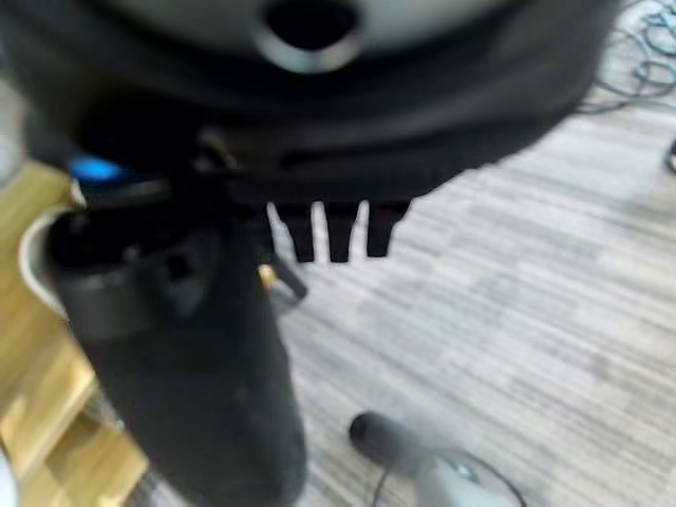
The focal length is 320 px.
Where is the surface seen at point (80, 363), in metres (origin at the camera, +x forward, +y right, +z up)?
(0.318, -0.256, -0.101)

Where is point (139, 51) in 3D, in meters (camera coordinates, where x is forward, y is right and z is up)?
(0.038, -0.024, 0.025)

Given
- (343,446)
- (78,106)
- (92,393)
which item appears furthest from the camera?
(343,446)

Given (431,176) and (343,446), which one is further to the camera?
(343,446)

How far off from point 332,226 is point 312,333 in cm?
48.8

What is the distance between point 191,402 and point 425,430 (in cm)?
48.1

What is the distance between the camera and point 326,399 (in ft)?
1.693

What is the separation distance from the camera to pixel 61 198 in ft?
1.282

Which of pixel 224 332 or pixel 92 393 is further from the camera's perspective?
pixel 92 393

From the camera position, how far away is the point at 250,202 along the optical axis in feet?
0.199

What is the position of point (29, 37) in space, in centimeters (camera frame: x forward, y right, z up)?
(3.6, -3.6, 2.6)

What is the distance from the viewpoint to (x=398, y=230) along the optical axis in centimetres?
60.0

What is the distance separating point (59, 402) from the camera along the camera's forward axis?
30.5cm

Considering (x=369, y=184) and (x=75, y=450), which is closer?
(x=369, y=184)

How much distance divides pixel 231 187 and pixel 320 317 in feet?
1.749

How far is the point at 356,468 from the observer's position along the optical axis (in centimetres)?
46.3

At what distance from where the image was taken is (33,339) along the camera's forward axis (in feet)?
1.149

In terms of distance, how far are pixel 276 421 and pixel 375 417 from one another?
1.531ft

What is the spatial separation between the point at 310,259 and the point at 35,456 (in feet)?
1.218

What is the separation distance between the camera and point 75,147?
0.048 m

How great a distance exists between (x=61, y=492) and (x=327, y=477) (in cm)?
39.7

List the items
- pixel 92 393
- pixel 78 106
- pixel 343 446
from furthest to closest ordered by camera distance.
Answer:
pixel 343 446 → pixel 92 393 → pixel 78 106

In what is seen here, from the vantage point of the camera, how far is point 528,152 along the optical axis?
23.52 inches
